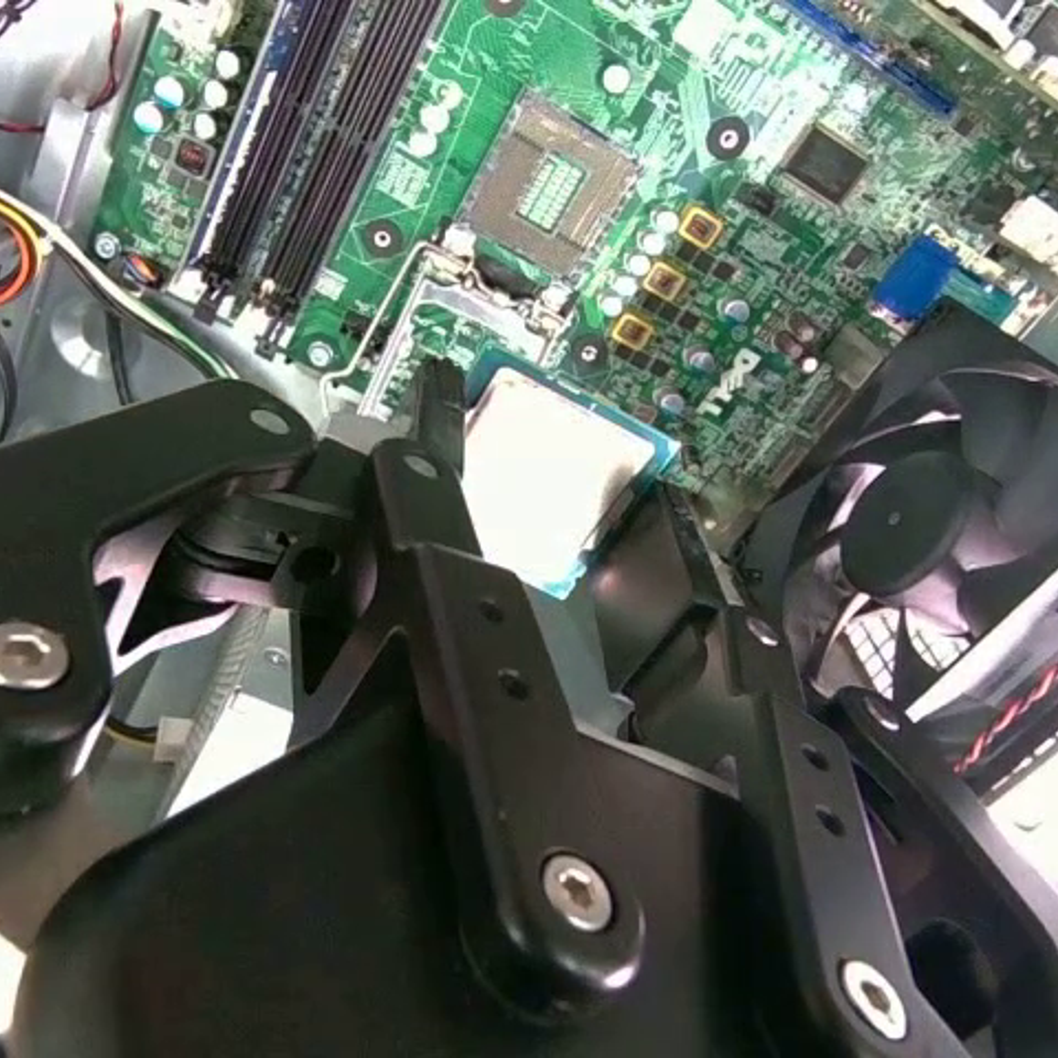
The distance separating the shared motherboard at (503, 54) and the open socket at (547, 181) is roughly 0.036 metres.
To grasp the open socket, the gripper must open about 0.040 metres.
